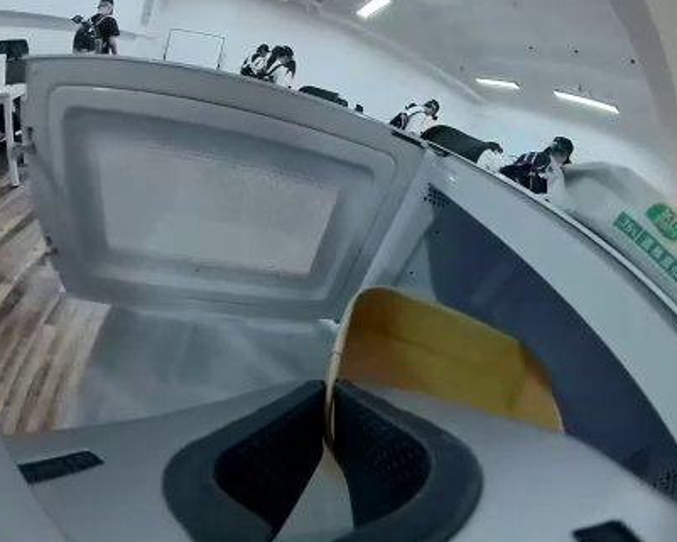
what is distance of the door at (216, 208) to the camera 210 mm
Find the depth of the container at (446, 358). 181 mm
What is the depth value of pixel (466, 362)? 183 mm
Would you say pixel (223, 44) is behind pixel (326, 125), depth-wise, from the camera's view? yep
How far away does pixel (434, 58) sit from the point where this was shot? 4236 mm
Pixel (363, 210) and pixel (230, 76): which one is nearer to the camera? pixel (230, 76)
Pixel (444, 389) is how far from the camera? 178 mm
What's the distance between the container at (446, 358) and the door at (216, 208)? 228 mm
